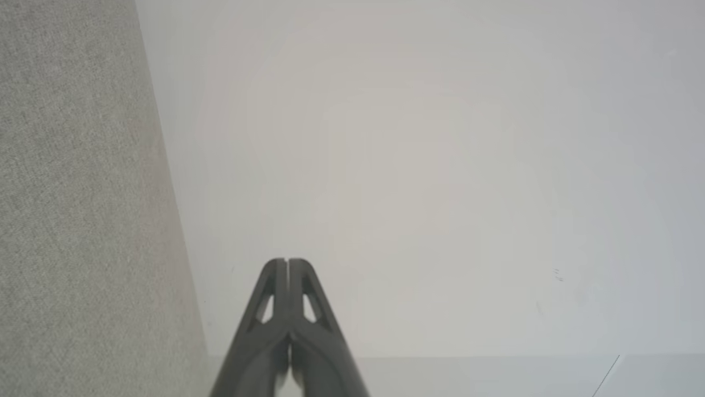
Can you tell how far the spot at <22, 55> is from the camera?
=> 172 mm
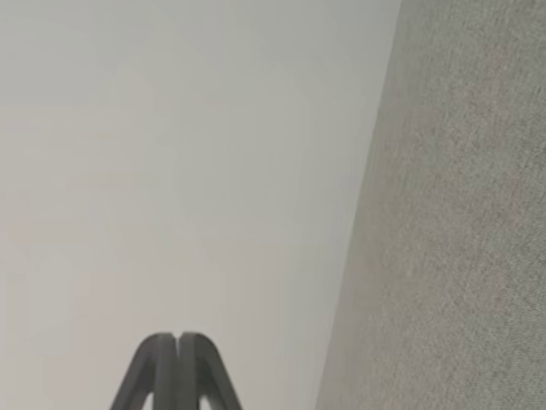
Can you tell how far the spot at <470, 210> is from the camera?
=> 247 mm
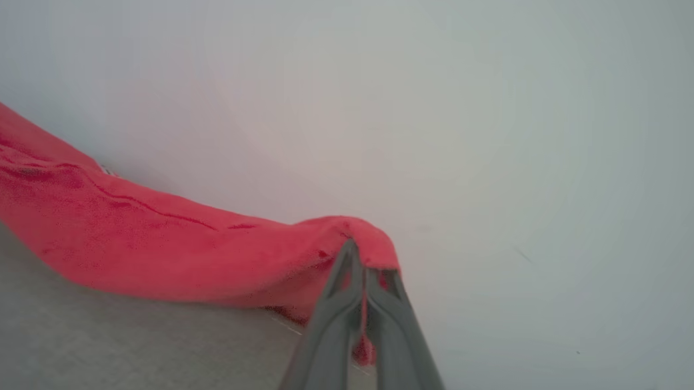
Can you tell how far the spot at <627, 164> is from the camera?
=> 203 mm
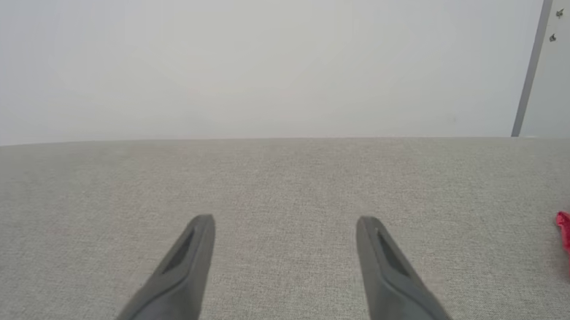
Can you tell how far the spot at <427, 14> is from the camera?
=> 578 mm
